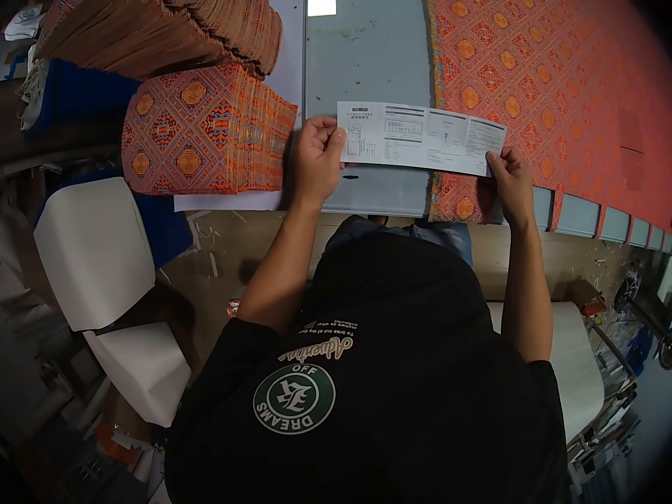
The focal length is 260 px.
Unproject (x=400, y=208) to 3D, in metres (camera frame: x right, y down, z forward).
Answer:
(0.118, -0.077, 0.453)

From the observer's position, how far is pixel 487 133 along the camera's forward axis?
33.9cm

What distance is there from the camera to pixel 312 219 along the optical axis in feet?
1.312

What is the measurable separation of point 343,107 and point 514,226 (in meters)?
0.330

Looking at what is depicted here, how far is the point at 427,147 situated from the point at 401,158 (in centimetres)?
5.0

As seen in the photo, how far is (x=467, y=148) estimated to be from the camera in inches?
14.39

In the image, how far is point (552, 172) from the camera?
0.360 m

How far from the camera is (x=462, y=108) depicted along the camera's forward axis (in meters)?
0.361

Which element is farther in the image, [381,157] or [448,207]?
[448,207]

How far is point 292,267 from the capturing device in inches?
15.38

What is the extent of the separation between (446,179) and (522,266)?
19.6 cm

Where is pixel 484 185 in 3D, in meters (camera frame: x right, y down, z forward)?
(0.274, -0.120, 0.408)

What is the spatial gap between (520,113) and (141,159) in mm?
650

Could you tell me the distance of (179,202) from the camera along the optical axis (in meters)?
0.504

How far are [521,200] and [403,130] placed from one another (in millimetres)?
220

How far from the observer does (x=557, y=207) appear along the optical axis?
380 mm

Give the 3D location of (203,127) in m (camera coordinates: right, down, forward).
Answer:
(-0.159, -0.151, 0.256)

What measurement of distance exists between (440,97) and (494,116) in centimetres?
10.9

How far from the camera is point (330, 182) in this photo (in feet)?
1.261
